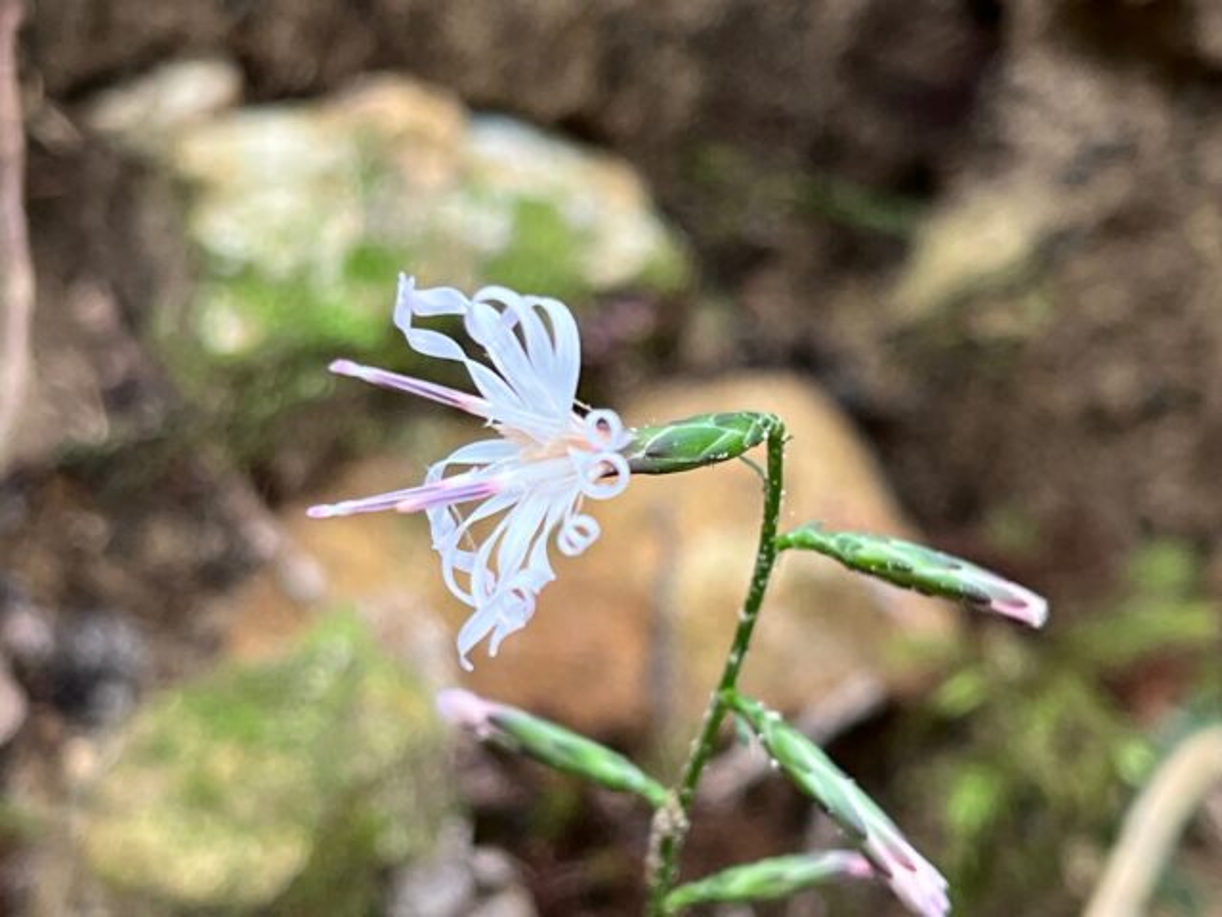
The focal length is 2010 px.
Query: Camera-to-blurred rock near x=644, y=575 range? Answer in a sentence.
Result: The blurred rock near x=644, y=575 sits 260 millimetres from the camera.
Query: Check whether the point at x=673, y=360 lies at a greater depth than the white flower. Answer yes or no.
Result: Yes
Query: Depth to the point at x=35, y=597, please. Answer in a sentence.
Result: Relative to the camera, the point at x=35, y=597 sits at a depth of 240 millimetres.
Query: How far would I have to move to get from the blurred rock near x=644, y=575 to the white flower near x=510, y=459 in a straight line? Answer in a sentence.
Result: The actual distance between the blurred rock near x=644, y=575 and the white flower near x=510, y=459 is close to 112 millimetres.
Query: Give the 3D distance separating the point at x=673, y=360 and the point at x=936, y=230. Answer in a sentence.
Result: The vector from the point at x=673, y=360 to the point at x=936, y=230 has a length of 43 millimetres.
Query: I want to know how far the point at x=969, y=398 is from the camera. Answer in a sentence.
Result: Along the camera's viewing axis, the point at x=969, y=398 is 284 millimetres out.
